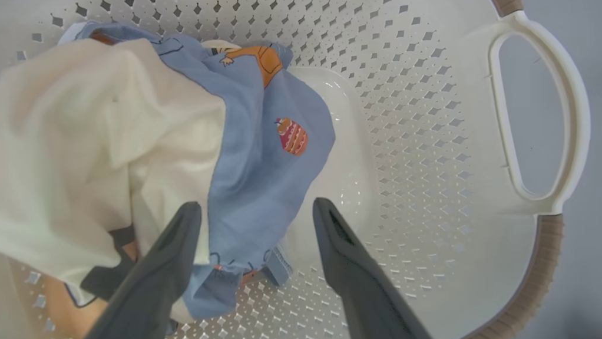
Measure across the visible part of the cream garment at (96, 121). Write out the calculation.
Real size ~ 8.7 cm
Edges: (96, 42), (96, 265)
Size in pixels = 265 - 42 = 223 px
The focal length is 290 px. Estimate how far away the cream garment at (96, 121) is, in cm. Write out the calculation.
Distance = focal length * real size / size in pixels = 290 * 8.7 / 223 = 11.3 cm
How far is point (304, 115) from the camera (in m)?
0.158
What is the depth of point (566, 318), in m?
0.333
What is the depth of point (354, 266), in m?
0.073
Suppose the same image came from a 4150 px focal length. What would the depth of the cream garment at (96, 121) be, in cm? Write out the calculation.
Distance = focal length * real size / size in pixels = 4150 * 8.7 / 223 = 161.9 cm
